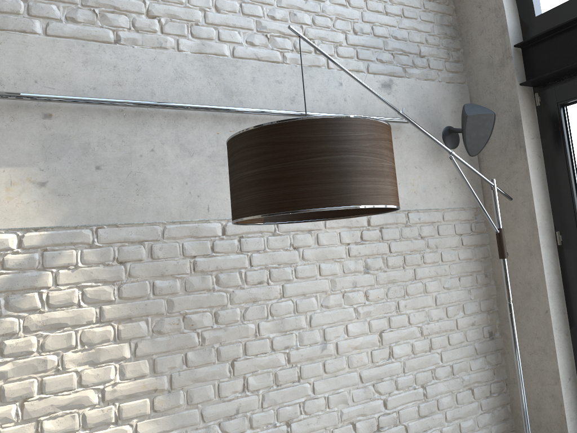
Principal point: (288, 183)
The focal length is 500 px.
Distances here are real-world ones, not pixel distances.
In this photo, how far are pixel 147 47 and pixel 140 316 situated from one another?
1.17m

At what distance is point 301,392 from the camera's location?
2.32m

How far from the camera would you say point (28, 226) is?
1899 millimetres

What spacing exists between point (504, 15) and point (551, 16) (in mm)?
250

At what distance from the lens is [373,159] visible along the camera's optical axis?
1.47 m

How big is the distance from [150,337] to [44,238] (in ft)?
1.90

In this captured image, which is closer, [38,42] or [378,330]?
[38,42]

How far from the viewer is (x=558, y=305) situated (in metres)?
2.75

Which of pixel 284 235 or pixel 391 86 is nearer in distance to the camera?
pixel 284 235

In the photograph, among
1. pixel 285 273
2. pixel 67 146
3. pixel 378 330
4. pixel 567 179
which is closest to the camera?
pixel 67 146

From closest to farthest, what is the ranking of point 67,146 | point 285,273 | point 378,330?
point 67,146
point 285,273
point 378,330

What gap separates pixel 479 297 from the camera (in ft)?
9.69

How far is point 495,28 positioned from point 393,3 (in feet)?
2.08

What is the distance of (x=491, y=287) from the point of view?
118 inches

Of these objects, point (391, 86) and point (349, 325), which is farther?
point (391, 86)

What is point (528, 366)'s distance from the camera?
9.29 ft

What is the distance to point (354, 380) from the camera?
2.46 m

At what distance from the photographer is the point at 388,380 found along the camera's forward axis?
2.56 meters

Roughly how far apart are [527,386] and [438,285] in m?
0.78

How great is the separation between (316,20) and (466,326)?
192cm

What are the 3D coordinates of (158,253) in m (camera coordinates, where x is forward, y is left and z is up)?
(2.11, 0.55, -0.30)

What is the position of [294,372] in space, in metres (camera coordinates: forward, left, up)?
(2.32, -0.03, -0.87)

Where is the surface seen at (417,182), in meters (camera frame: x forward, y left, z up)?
(2.86, -0.74, 0.01)
